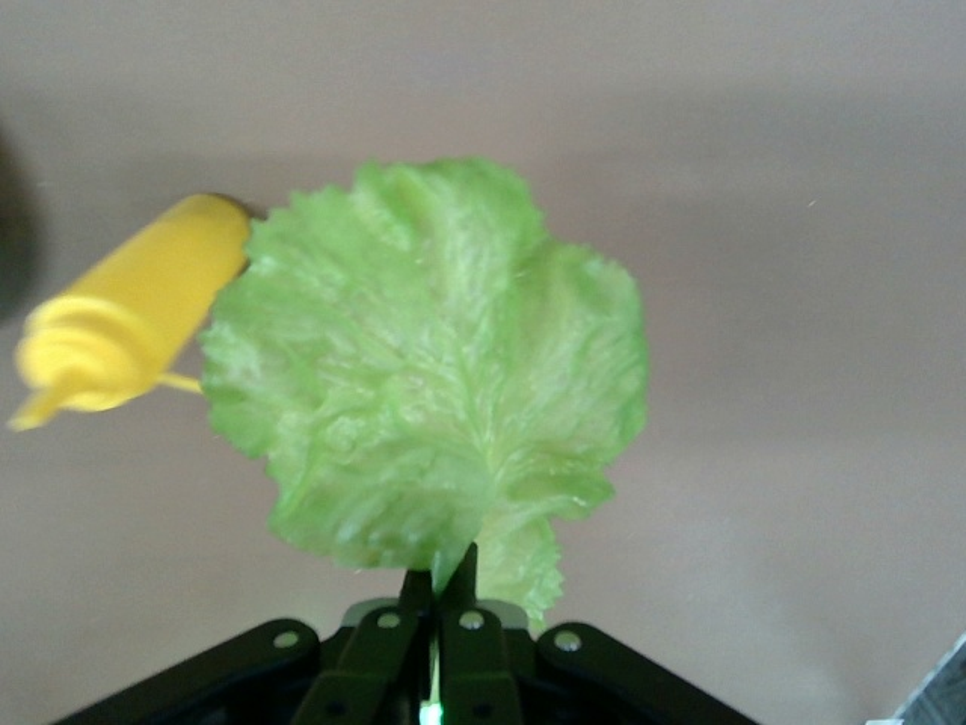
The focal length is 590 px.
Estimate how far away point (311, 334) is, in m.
0.138
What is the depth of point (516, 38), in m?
0.292
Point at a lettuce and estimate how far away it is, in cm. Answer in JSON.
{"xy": [430, 363], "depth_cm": 13.9}
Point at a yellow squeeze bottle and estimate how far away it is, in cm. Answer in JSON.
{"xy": [98, 346], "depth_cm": 21.3}
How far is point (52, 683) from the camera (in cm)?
58.8
